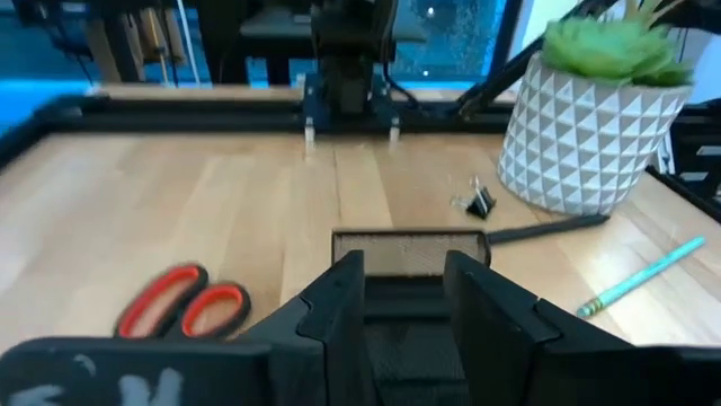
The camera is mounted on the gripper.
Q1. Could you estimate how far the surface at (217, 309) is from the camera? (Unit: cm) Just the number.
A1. 24.3

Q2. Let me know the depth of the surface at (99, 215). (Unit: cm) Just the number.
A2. 31.6

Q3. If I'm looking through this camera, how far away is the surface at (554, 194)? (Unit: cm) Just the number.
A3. 33.9

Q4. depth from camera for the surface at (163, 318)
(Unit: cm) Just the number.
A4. 22.5

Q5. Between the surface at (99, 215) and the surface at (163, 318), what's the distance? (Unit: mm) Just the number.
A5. 152

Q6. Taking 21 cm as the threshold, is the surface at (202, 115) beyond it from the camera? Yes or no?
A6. yes

